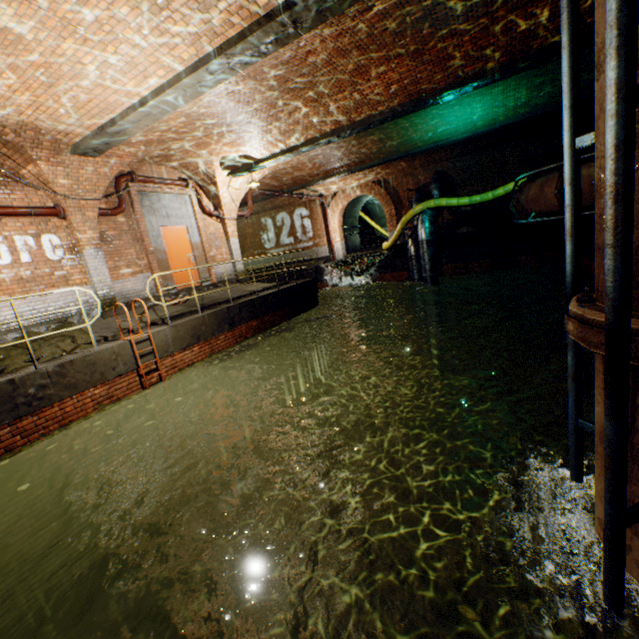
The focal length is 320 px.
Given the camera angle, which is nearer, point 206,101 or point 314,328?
point 206,101

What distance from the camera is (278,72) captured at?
249 inches

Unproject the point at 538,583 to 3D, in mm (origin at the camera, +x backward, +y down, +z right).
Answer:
(-2094, 1731, 1436)

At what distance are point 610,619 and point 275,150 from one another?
449 inches

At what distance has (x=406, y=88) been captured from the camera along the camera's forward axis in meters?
7.75

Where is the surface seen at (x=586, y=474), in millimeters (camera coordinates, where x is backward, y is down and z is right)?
(-7215, 3506, 6031)

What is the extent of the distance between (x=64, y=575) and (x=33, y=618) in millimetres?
616

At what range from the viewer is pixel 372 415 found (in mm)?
12016

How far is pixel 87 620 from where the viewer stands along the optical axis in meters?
5.81

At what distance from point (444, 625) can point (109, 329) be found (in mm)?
9276

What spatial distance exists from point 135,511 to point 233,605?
2861 mm

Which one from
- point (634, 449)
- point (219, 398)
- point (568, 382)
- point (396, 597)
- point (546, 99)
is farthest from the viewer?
point (546, 99)

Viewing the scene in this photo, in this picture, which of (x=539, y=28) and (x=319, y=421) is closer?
(x=539, y=28)

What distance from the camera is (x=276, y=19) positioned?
14.4ft

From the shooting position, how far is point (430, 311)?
46.0 ft

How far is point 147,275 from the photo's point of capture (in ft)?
32.6

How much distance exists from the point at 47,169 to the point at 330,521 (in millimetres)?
10511

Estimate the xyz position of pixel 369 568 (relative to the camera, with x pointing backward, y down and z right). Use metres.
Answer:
(-6.43, 5.02, 1.02)

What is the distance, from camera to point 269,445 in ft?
33.8

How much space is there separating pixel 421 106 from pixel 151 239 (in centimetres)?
867

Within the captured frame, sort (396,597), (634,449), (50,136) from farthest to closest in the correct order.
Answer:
1. (50,136)
2. (396,597)
3. (634,449)

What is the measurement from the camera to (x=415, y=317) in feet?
54.7

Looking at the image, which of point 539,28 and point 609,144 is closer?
point 609,144
